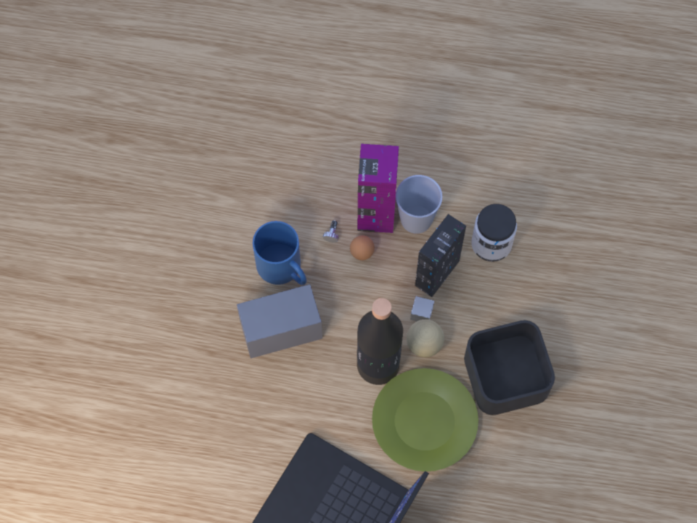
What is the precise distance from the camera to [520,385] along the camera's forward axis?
2539 millimetres

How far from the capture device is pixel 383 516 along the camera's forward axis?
96.24 inches

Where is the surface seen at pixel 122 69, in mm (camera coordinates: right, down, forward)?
(-435, -370, 2776)

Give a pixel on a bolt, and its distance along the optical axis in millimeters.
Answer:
(331, 233), 2618 millimeters

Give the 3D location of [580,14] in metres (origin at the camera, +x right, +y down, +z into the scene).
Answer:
(0.454, -0.483, 2.820)

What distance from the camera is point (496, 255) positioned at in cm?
259.3

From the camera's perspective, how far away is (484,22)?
2814 mm

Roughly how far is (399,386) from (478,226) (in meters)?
0.313

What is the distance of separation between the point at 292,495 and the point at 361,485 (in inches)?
4.63

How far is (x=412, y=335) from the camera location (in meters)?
2.518

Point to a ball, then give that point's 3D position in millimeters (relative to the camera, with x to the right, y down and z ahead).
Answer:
(361, 248), at (24, -24, 2592)

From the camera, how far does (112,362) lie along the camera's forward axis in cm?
255.8

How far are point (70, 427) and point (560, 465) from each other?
854 millimetres

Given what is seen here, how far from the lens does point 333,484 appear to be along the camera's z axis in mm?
2464

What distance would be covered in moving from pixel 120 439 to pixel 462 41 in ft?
3.289

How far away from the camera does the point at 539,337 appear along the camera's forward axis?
98.51 inches

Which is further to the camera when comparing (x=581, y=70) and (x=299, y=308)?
(x=581, y=70)

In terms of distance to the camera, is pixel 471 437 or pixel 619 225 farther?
pixel 619 225
